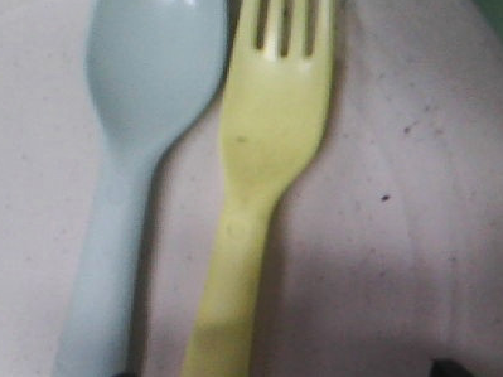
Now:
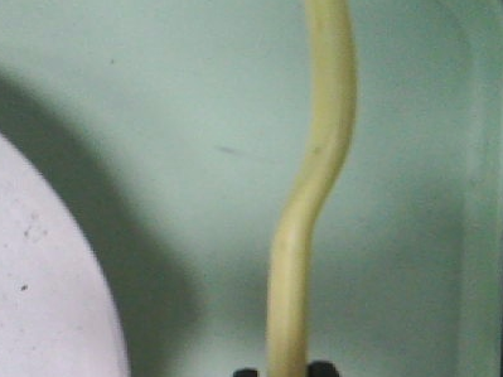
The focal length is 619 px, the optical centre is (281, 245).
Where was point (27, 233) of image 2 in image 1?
[407, 131]
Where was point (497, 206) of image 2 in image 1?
out of view
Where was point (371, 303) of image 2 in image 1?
out of view
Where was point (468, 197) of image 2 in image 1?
out of view
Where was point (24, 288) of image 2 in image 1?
[380, 199]
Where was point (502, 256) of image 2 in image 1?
out of view
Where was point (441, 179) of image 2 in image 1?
out of view
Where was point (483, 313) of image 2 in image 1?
out of view
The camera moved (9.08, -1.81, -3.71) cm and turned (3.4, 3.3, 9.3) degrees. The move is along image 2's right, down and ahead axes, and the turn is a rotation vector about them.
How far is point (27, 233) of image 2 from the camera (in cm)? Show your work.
Match in image 1: (407, 131)
Lens distortion: small
With the camera's turn undone = (407, 131) rotated by (-3.4, -3.3, -9.3) degrees = (353, 154)
Shift in x = 353 − 27 = 326 px
Pixels from centre = 353 − 281 = 72 px
Depth = (focal length × move right − pixels from centre × move ahead) ÷ shift = (619 × 9.08 − 72 × (-3.71)) ÷ 326 = (5620.52 − (-267.12)) ÷ 326 = 5887.64 ÷ 326 = 18.1 cm
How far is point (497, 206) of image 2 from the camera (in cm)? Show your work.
Match in image 1: out of view, so can't triangulate
Estimated depth ≈ 18.2 cm
